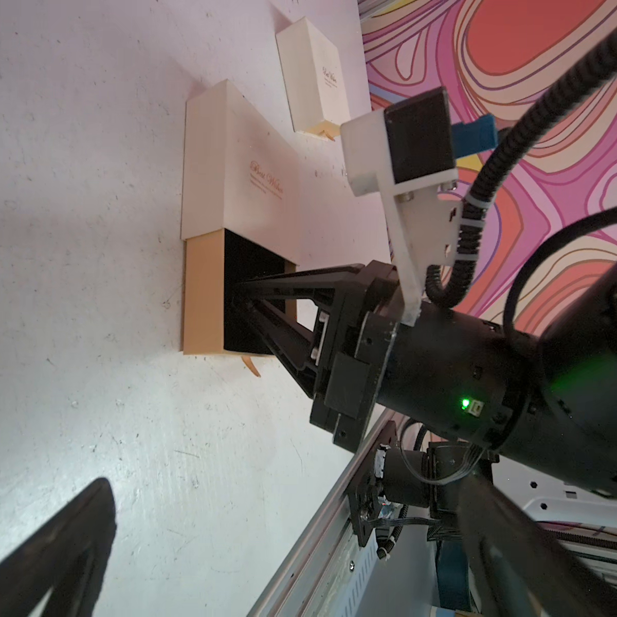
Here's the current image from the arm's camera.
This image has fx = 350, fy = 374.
**Question:** Depth to the box located at <309, 54>, please.
**Answer:** 34.3 cm

**Question:** Determine the left-right offset of the box located at <309, 54> from the fingertips.
**Answer:** 2.7 cm to the right

**Question:** wrist cam: the box located at <309, 54> above or below the jaws' center line, how far
**Answer:** 13.9 cm up

